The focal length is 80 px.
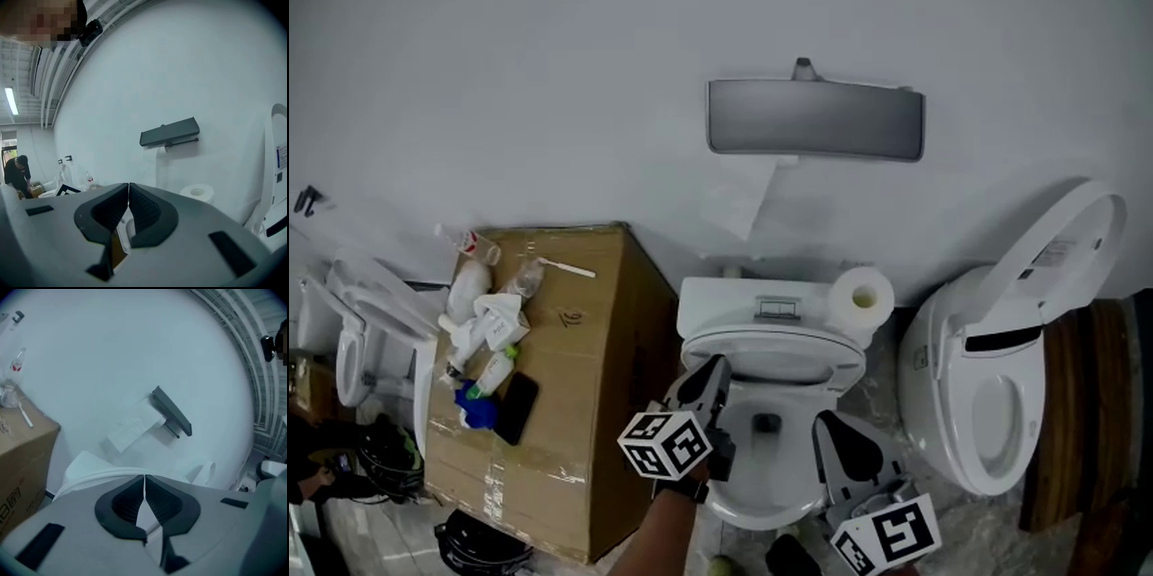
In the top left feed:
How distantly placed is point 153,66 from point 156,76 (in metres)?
0.085

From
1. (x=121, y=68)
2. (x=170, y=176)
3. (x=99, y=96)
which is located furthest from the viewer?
(x=99, y=96)

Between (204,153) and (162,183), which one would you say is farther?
(162,183)

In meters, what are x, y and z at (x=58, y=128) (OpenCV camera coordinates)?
(-2.359, -0.424, 1.659)

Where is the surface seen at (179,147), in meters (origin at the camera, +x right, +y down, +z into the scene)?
(0.191, 0.022, 0.437)

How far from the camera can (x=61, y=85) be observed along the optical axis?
1.070 m

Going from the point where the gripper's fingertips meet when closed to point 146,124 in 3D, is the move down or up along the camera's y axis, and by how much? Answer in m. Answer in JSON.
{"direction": "up", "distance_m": 0.166}

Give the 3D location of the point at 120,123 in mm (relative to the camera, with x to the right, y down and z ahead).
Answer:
(-170, -149, 600)

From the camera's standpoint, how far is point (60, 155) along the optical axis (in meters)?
1.807

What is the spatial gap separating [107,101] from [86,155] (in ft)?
2.286

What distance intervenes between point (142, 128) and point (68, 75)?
1.909 meters

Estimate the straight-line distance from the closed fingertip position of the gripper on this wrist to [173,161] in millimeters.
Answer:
403

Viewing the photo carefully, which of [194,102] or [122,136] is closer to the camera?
[194,102]

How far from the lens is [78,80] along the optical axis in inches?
37.02

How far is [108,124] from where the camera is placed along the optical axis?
2.181ft

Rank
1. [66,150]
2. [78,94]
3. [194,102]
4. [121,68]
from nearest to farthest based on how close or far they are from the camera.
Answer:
1. [194,102]
2. [121,68]
3. [78,94]
4. [66,150]

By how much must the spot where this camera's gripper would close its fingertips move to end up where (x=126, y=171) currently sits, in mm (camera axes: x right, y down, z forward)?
(-104, 161, 512)

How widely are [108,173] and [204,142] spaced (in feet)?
2.502

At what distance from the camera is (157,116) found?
0.474m

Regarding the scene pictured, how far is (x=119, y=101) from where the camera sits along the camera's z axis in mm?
588

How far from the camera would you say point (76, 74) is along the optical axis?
98.0 cm

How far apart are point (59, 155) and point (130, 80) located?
114.59 inches

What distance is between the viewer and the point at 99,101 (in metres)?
0.702

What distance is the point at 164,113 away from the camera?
0.455m

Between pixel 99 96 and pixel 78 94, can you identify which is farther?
pixel 78 94

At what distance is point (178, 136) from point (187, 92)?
25.0cm

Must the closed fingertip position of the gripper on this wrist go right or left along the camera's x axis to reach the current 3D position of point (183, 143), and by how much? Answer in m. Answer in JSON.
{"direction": "right", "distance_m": 0.228}
